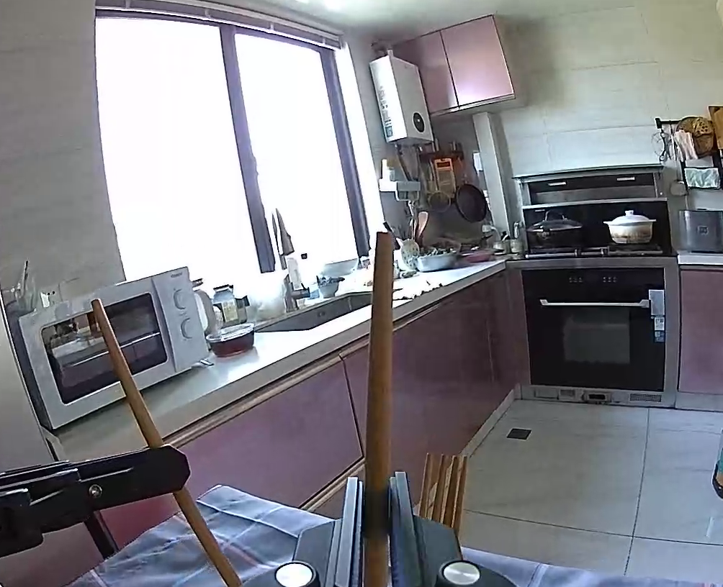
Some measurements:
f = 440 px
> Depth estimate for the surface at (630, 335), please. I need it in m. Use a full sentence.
The surface at (630, 335) has a depth from the camera of 1.91 m.
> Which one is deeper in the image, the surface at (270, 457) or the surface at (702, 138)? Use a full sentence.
Of the surface at (702, 138) and the surface at (270, 457), the one with the larger depth is the surface at (702, 138).
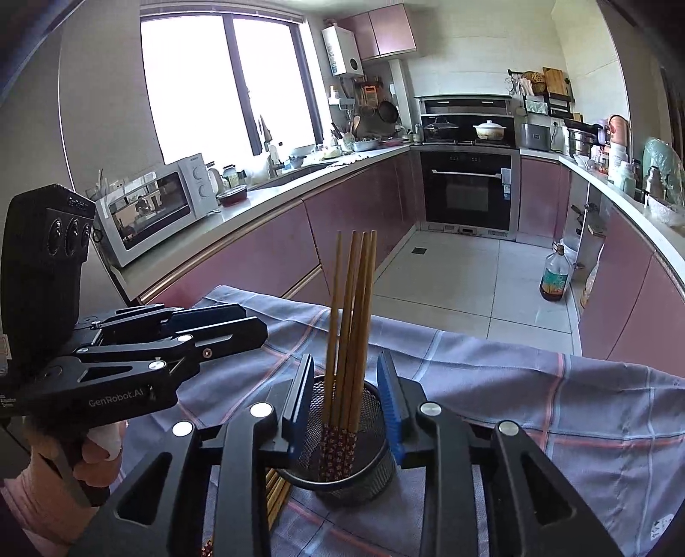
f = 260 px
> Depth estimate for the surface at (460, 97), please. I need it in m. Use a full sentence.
The surface at (460, 97) has a depth from the camera of 1.70 m.
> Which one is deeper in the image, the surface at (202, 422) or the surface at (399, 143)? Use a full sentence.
Of the surface at (399, 143) and the surface at (202, 422), the one with the larger depth is the surface at (399, 143).
